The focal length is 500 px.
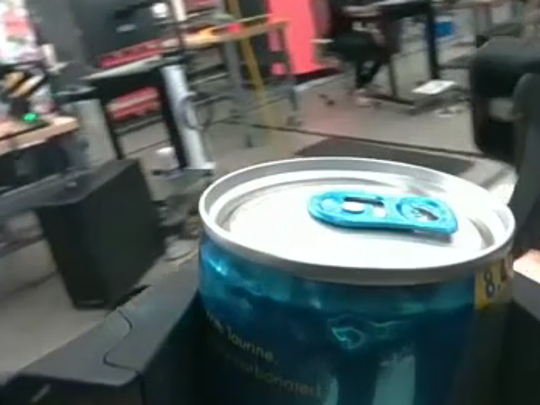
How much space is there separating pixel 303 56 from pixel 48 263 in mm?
3369

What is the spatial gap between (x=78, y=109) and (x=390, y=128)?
95.54 inches

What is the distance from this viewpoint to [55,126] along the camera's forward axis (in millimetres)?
2723

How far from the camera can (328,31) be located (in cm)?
507.1

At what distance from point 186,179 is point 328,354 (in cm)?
373.3

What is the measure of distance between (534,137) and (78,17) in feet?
10.377

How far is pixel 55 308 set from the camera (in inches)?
101.05

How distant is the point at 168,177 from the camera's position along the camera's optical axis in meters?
3.821

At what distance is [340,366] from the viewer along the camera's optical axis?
68 mm

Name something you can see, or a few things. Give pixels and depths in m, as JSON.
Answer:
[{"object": "can", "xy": [356, 306], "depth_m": 0.066}]

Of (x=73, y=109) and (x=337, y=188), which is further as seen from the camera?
(x=73, y=109)

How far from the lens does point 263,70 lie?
4.911 m

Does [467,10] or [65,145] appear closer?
[65,145]

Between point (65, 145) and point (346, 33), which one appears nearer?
point (65, 145)

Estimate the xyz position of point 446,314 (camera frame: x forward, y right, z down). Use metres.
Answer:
(0.068, 0.024, 0.015)

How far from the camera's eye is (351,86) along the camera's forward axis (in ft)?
18.515

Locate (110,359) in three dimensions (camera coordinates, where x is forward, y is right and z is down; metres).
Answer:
(0.062, -0.019, 0.019)

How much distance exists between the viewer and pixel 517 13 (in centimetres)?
459.9
